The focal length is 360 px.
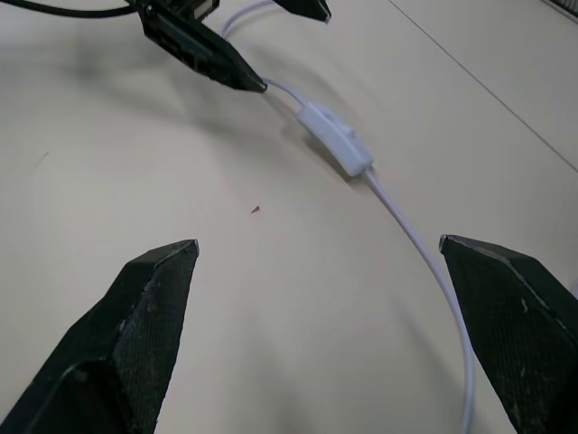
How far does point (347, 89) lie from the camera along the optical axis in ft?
0.942

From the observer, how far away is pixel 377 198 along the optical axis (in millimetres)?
232

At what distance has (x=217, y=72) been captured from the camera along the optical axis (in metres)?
0.218

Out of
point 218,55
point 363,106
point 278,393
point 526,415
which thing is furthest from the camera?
point 363,106

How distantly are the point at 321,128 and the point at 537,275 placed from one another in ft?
0.588

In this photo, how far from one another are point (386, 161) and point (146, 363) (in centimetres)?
21.7

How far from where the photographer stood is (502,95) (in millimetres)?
295

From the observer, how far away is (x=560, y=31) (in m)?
0.349

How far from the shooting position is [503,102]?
0.952 feet

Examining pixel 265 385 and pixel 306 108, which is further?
pixel 306 108

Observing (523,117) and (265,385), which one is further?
(523,117)

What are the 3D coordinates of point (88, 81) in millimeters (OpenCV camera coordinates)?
(-153, -106, 277)

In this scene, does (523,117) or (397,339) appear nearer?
(397,339)

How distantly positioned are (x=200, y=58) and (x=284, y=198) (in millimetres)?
99

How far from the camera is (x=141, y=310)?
65 millimetres

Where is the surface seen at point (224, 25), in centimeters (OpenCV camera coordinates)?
(-5.5, -17.4, 32.3)

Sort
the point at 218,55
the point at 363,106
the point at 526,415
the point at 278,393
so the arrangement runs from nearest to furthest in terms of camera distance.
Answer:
the point at 526,415 → the point at 278,393 → the point at 218,55 → the point at 363,106

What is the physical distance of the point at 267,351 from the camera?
0.171m

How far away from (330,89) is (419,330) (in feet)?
0.636

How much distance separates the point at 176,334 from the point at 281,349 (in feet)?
0.323

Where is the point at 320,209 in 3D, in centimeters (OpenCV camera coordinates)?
(2.3, -0.5, 22.6)

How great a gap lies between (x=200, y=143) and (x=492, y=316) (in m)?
0.215

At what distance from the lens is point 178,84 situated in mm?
280
